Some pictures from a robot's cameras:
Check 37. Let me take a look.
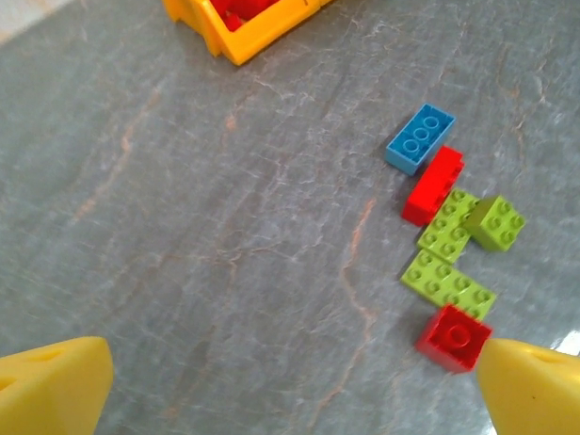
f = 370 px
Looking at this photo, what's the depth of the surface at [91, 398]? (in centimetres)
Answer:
8.6 cm.
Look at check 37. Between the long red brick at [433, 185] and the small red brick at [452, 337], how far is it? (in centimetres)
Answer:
11.9 cm.
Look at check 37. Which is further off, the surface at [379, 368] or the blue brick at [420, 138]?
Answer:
The blue brick at [420, 138].
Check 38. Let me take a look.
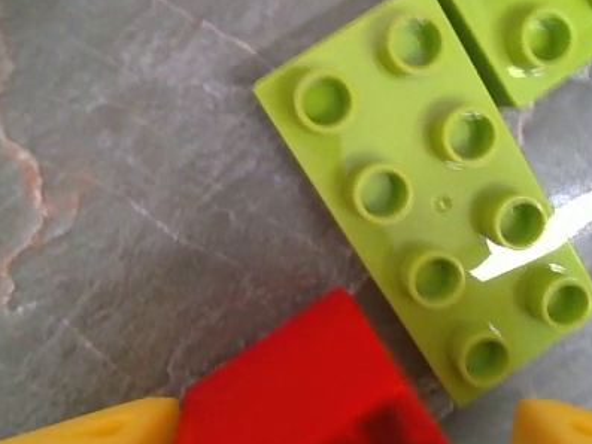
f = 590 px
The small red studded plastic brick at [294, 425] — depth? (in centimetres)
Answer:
6.6 cm.
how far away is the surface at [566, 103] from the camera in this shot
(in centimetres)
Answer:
10.1 cm.
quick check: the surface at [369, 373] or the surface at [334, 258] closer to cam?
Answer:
The surface at [369, 373].
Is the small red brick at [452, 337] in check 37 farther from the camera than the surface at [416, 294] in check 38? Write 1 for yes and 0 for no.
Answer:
1
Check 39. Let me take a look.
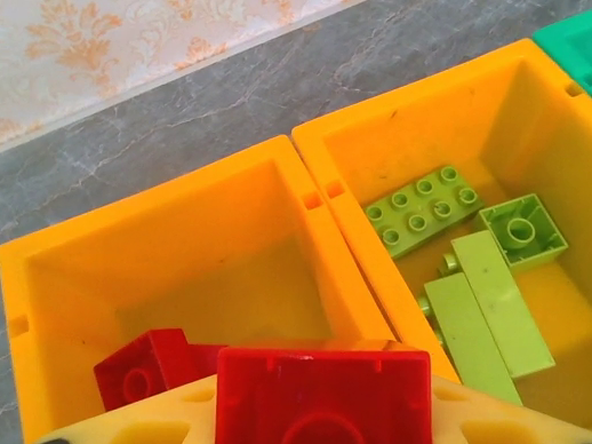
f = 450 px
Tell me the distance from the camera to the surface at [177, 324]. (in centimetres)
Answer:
22.9 cm.
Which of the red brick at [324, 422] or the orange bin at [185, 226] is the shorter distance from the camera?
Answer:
The red brick.
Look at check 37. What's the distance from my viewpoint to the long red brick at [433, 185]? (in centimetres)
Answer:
29.7 cm.
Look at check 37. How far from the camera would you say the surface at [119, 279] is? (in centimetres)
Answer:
32.3 cm.
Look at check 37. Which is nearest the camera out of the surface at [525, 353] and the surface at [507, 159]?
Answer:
The surface at [525, 353].
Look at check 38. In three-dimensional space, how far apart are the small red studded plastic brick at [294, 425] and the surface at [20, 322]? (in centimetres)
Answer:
5.6 cm.
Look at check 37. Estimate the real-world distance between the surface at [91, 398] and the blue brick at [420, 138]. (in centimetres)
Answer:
31.2 cm.
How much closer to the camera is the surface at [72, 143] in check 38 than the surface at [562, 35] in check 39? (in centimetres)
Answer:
10.1 cm.
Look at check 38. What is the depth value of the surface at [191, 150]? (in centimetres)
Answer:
9.7 cm.
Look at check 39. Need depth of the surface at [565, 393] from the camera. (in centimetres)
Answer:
19.9 cm.
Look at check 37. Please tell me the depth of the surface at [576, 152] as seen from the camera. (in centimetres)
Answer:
33.1 cm.
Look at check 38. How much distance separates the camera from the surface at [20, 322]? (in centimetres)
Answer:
9.9 cm.
